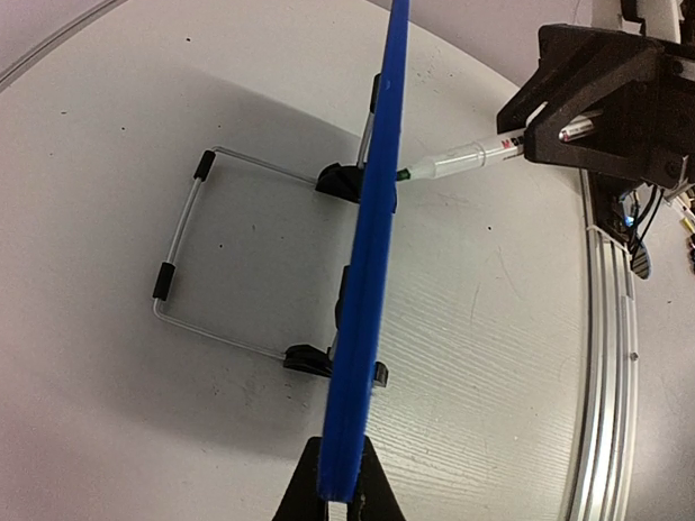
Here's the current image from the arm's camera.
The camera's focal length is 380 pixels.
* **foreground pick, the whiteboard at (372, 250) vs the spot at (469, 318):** the whiteboard at (372, 250)
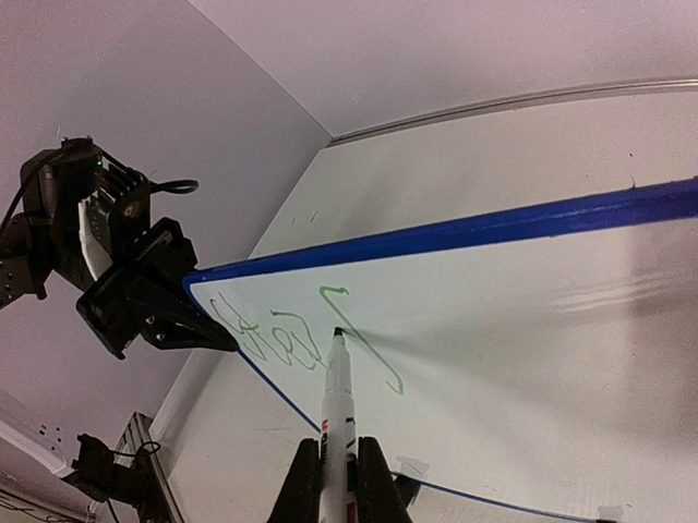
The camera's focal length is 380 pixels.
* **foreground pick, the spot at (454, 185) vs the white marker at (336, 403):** the white marker at (336, 403)
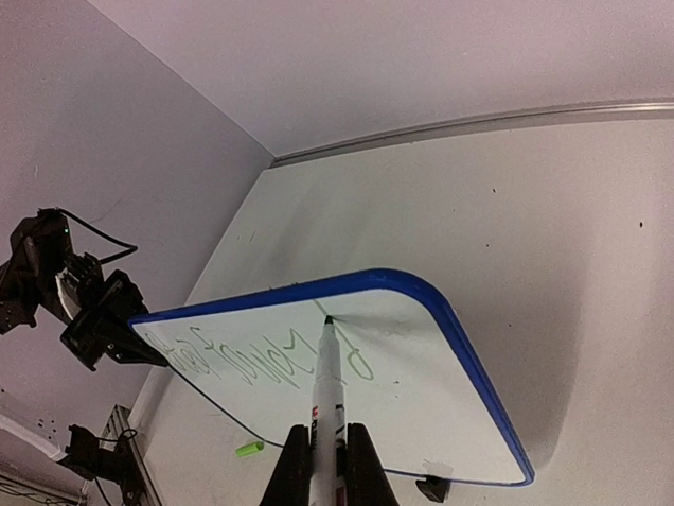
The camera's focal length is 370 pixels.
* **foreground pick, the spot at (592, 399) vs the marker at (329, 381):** the marker at (329, 381)
